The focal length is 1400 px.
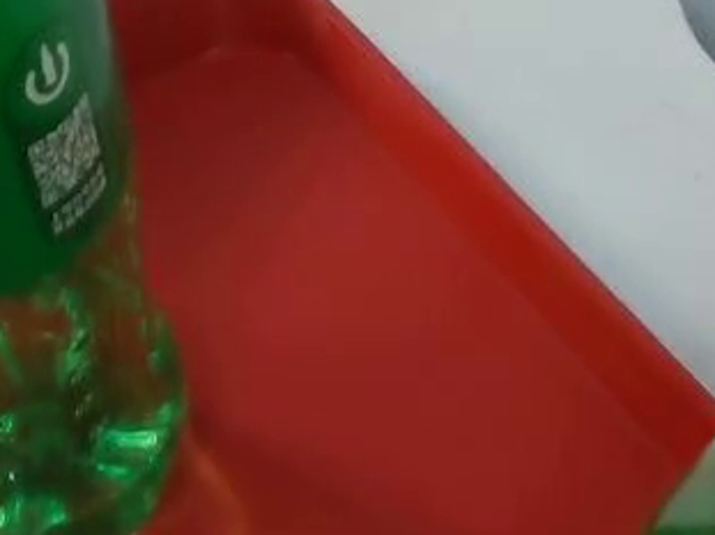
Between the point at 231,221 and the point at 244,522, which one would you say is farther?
the point at 231,221

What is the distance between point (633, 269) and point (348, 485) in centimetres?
8.3

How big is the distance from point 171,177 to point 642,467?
0.411 ft

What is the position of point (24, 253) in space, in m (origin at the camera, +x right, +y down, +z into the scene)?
(-0.045, -0.002, 0.189)

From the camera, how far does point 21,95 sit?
0.559ft

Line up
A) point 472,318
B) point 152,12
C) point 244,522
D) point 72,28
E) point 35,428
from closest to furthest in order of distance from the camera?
point 72,28
point 35,428
point 244,522
point 472,318
point 152,12

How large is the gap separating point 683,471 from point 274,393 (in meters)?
0.083

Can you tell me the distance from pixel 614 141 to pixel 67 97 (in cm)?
18.4

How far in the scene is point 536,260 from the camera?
0.984 ft

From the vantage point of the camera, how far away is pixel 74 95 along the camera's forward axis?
18.0cm

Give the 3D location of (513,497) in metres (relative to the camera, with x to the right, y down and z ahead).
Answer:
(0.031, 0.045, 0.273)

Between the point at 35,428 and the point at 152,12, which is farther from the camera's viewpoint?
the point at 152,12

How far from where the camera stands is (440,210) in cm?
31.6

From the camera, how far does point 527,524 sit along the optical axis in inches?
10.60

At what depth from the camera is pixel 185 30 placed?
1.121 ft

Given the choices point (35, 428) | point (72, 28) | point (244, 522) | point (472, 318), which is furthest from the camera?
point (472, 318)

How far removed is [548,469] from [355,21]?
0.139 metres

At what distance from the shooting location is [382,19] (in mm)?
362

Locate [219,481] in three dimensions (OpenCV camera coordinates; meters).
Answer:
(-0.027, 0.042, 0.276)

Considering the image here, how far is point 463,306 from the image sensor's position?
300 mm

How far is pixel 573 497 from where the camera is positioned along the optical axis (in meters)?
0.273

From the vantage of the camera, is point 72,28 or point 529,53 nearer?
point 72,28

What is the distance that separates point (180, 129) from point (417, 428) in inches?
3.87
